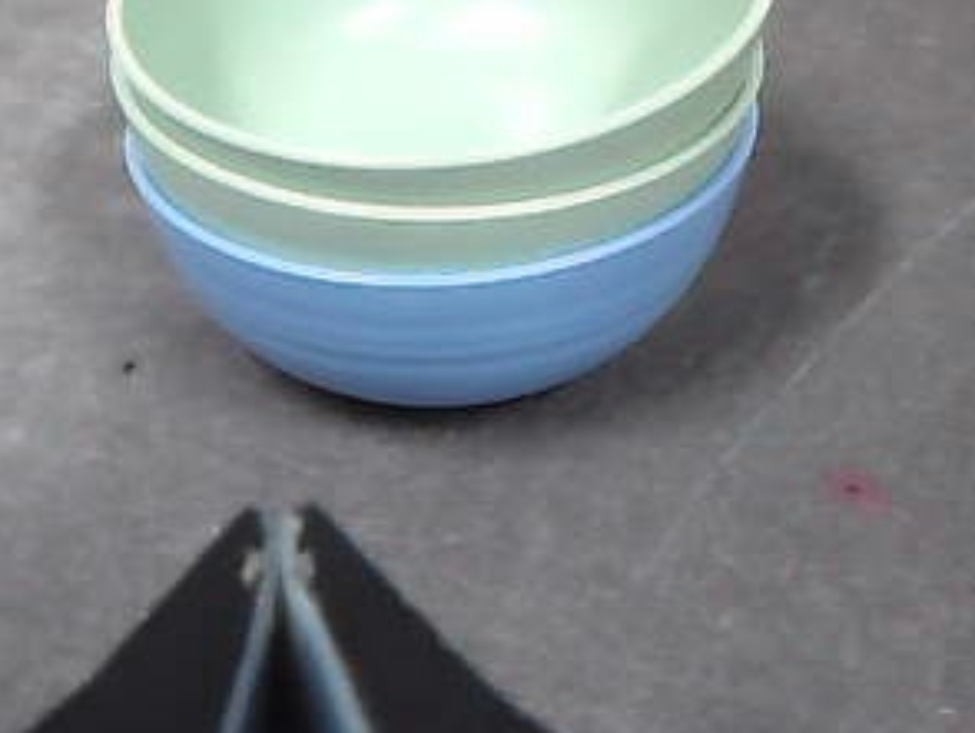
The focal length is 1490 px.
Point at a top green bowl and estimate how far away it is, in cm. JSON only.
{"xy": [436, 11], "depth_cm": 36.2}
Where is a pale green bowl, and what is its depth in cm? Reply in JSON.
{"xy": [296, 227], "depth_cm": 27.3}
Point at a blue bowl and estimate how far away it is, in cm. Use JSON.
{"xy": [472, 336], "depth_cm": 28.2}
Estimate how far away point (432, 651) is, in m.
0.101
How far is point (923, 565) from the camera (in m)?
0.279
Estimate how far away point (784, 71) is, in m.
0.428
